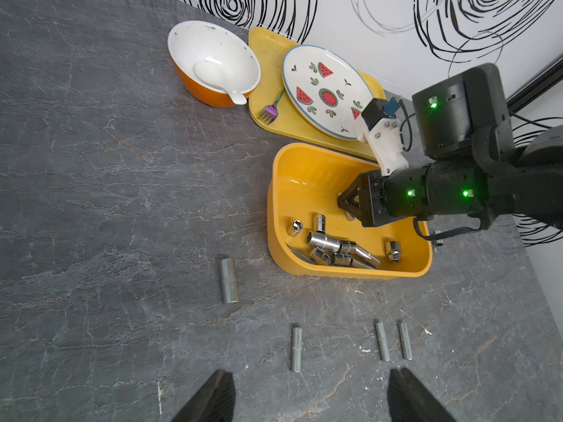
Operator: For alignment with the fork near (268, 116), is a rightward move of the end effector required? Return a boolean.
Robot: False
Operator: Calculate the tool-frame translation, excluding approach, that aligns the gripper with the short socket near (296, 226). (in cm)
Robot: You'd move 1.9 cm to the left and 6.3 cm down.
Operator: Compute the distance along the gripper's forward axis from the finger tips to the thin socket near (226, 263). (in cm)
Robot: Something like 18.7 cm.
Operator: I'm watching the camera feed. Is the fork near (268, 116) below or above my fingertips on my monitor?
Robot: The fork near (268, 116) appears above the fingertips in the photo.
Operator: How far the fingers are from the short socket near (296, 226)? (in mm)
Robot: 264 mm from the fingertips.
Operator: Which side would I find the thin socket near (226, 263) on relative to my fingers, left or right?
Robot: For the thin socket near (226, 263), it's left.
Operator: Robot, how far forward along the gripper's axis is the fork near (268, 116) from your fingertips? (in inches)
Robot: About 15.2 in.
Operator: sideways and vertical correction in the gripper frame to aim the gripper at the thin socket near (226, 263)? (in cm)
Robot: To center the thin socket near (226, 263) on the tool axis, the gripper moves 9.5 cm to the left and 7.4 cm down.
